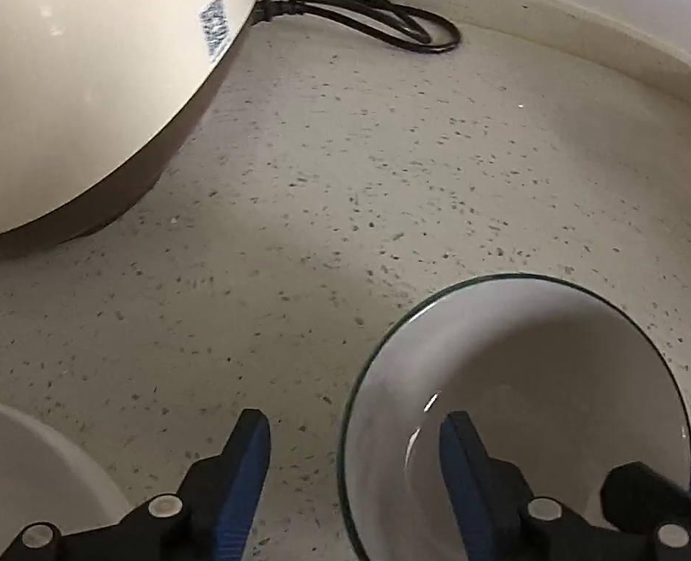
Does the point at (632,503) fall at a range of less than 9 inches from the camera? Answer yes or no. Yes
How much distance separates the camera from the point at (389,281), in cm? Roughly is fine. 19 centimetres
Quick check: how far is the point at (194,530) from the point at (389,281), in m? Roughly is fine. 0.14 metres
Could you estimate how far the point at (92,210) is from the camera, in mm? 180 millimetres
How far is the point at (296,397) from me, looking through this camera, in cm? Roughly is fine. 17 centimetres
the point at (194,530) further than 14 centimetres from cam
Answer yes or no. No
